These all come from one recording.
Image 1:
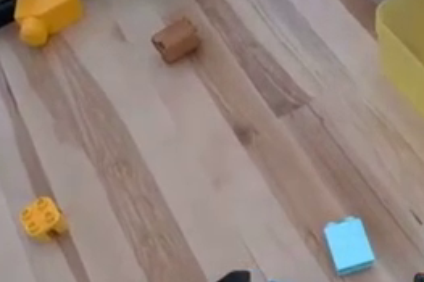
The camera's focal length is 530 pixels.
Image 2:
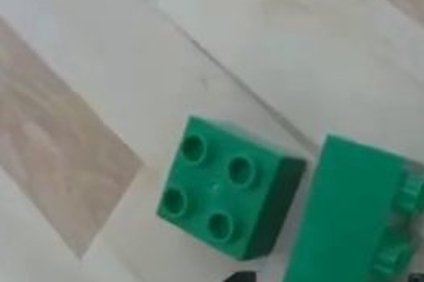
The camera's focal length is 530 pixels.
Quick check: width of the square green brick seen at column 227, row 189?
Something like 3.5 cm.
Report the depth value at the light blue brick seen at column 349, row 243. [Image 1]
That's 43.2 cm.
